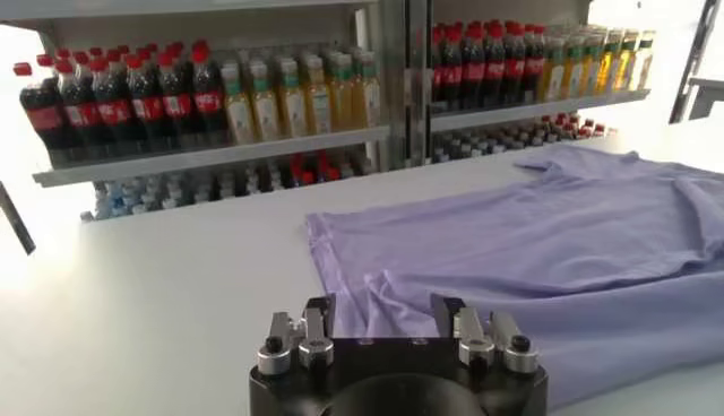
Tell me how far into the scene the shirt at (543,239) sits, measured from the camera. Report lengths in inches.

Somewhere near 15.1 in.

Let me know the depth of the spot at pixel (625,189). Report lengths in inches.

Depth: 18.7 in.

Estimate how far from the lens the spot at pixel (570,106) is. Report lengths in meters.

I'd say 1.240 m.

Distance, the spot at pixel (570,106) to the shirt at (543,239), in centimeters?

About 106.9 cm.

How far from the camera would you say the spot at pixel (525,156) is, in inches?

Depth: 23.4 in.

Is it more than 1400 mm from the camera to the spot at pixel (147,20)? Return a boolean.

False

